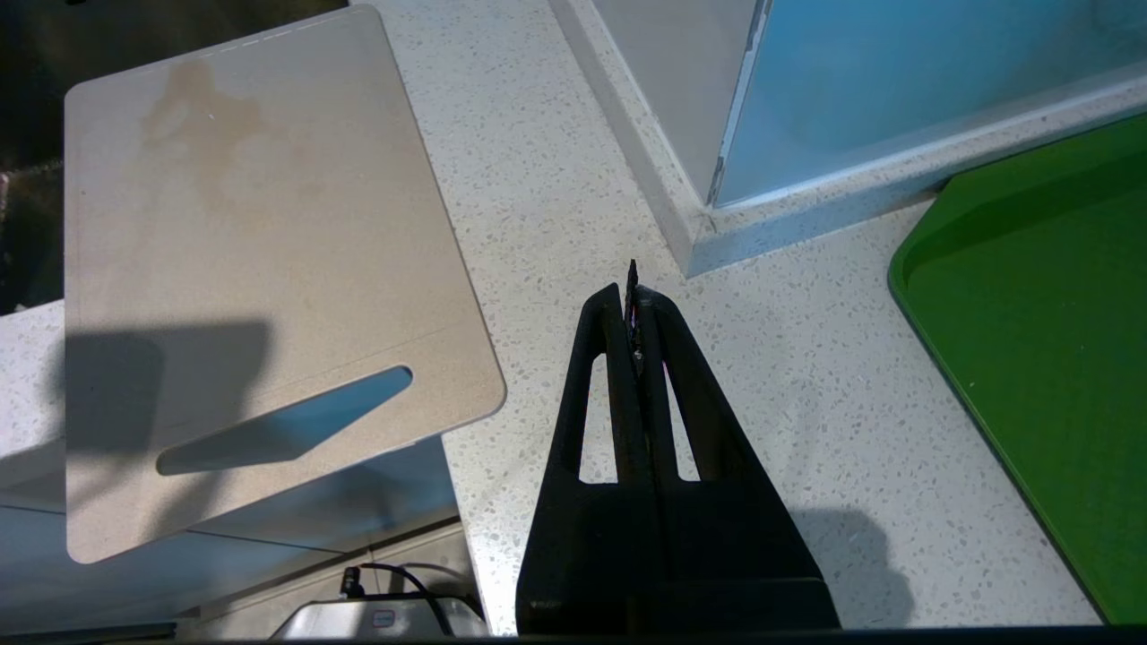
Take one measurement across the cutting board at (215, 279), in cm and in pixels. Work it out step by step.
Real span ~ 24.6 cm
Opposite edges: (67, 330), (442, 202)
Span in pixels = sqrt((442 - 67)**2 + (330 - 202)**2) = 396 px
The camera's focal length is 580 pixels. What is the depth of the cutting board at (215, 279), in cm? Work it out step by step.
Distance from the camera = focal length * real span / span in pixels = 580 * 24.6 / 396 = 36.0 cm
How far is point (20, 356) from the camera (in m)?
0.348
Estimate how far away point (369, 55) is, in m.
0.449
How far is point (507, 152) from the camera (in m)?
0.415
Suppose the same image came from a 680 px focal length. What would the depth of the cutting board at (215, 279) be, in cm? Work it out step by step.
Distance from the camera = focal length * real span / span in pixels = 680 * 24.6 / 396 = 42.2 cm
